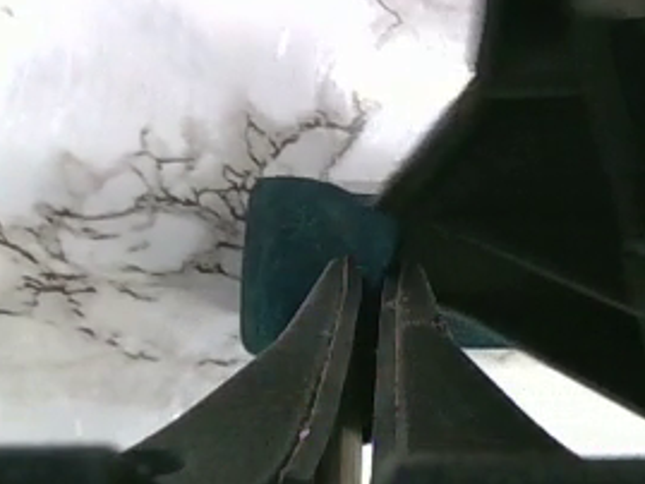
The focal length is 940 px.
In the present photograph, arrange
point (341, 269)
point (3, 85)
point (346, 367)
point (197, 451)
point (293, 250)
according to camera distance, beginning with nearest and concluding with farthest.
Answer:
point (197, 451)
point (346, 367)
point (341, 269)
point (293, 250)
point (3, 85)

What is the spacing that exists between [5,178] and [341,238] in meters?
0.081

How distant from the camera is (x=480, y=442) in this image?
3.15 inches

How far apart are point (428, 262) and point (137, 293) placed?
0.251 ft

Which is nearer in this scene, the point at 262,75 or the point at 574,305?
the point at 574,305

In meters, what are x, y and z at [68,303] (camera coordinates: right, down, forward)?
(-0.055, 0.013, 0.215)

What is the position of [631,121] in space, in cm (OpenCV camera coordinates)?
(3.6, -1.4, 10.6)

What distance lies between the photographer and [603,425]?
27.1cm

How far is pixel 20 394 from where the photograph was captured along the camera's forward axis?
214mm

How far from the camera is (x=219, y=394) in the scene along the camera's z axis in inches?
3.77

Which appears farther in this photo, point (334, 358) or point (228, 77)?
point (228, 77)

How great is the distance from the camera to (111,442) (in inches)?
8.71

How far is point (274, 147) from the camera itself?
228 mm

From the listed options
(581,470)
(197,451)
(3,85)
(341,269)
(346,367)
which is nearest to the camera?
(581,470)

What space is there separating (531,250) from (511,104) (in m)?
0.030

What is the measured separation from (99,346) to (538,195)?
11.6 cm

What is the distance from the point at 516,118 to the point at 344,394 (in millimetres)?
54

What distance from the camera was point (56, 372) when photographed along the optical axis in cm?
21.6

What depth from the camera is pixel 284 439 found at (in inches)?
3.26

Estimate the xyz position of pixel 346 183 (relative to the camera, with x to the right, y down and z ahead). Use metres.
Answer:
(0.006, -0.015, 0.236)

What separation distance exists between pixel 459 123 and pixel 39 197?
0.110m

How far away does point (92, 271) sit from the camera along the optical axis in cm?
21.6
